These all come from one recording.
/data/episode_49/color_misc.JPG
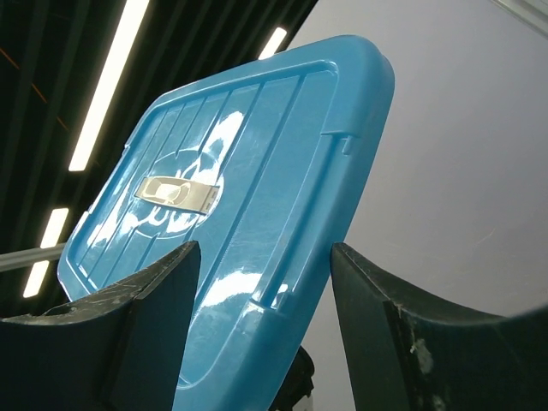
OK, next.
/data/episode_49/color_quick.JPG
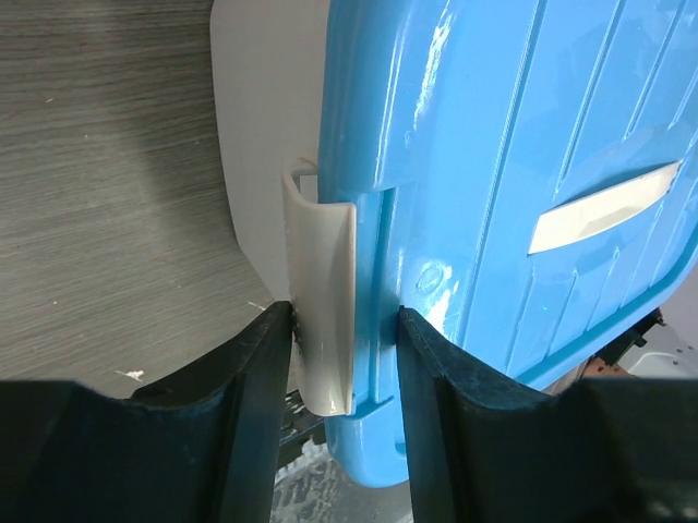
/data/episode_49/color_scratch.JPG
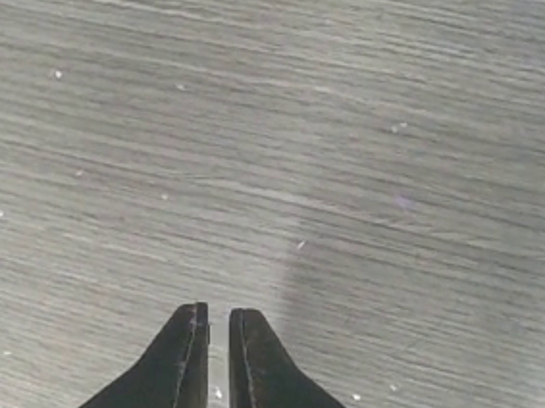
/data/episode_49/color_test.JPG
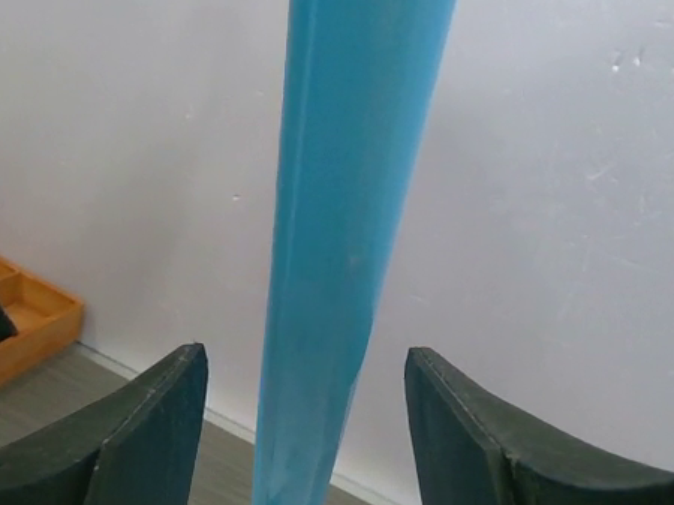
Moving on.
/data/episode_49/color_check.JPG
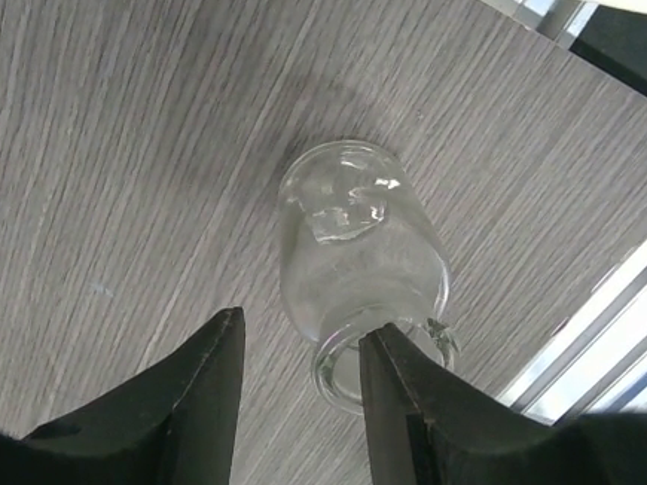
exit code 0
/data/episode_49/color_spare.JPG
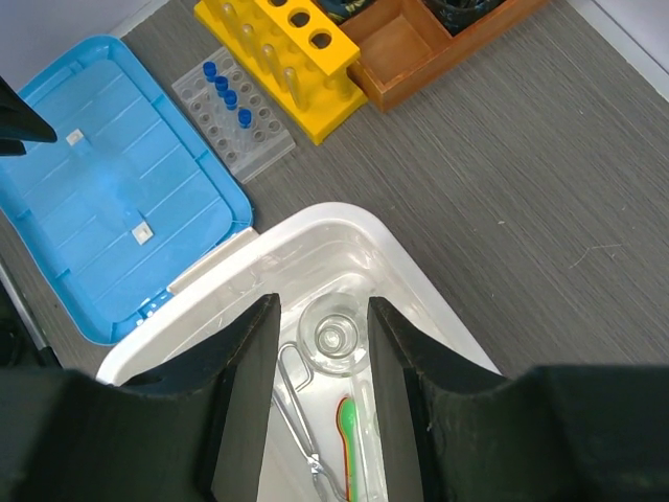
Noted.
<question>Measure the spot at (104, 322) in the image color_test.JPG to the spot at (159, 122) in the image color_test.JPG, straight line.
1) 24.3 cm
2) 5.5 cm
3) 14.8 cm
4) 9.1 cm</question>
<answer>1</answer>
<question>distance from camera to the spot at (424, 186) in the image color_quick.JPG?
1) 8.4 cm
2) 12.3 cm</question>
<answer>2</answer>
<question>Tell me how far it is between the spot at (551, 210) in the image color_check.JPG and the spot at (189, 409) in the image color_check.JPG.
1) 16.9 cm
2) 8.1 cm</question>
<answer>1</answer>
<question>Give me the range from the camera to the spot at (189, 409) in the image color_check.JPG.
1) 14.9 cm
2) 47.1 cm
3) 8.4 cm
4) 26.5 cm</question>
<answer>3</answer>
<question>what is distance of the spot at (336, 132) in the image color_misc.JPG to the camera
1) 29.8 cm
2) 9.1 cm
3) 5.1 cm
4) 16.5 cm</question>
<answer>4</answer>
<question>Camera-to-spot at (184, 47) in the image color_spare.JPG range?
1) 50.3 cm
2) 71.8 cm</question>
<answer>1</answer>
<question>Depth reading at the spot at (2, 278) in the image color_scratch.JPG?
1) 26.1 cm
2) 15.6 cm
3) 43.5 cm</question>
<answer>1</answer>
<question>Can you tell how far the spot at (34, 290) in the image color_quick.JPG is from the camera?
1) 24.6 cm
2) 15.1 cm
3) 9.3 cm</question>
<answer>1</answer>
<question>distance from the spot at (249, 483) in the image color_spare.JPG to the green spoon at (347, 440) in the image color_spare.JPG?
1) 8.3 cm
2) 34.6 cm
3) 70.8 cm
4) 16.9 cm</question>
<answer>2</answer>
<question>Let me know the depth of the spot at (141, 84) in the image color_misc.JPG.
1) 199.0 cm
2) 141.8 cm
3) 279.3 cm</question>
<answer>1</answer>
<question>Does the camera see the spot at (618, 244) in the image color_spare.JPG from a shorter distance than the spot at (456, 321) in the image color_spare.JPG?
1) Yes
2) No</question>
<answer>2</answer>
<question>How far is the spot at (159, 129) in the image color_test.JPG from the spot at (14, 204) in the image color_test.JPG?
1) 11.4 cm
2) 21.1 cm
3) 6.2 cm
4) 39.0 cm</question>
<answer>2</answer>
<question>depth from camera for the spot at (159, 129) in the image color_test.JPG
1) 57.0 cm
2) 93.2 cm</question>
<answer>1</answer>
